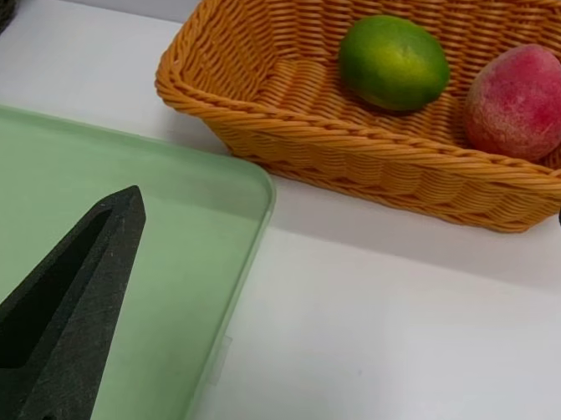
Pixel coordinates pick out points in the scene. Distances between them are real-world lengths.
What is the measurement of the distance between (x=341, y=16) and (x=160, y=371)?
309 millimetres

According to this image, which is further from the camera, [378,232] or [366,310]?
[378,232]

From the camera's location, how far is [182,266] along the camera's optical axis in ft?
1.141

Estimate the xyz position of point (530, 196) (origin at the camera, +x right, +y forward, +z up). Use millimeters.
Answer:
(142, 301, 8)

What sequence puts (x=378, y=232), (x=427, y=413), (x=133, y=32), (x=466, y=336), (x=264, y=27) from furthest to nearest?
(x=133, y=32)
(x=264, y=27)
(x=378, y=232)
(x=466, y=336)
(x=427, y=413)

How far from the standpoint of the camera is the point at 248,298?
1.103 ft

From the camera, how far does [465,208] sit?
34.9cm

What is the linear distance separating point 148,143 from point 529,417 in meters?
0.306

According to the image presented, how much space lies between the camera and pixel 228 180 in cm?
39.1

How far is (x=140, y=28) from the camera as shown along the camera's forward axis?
517mm

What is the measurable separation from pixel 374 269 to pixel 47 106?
29.5 cm

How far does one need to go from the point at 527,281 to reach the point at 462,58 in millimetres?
191

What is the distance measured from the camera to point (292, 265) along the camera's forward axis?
13.80 inches

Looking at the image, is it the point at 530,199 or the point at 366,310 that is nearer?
the point at 530,199

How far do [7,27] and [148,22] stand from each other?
12.9 centimetres

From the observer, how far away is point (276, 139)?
12.57 inches

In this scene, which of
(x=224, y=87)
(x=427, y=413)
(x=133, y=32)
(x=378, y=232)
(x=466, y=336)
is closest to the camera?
(x=427, y=413)

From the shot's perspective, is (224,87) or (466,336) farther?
(224,87)

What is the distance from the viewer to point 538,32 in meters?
0.405

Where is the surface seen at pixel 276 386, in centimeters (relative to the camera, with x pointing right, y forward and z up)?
(-0.2, 30.1, -9.9)

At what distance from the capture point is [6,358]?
3.13 inches

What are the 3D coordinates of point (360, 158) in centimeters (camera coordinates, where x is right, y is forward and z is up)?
(4.9, 32.7, 3.1)

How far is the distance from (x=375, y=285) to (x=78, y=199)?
211 millimetres
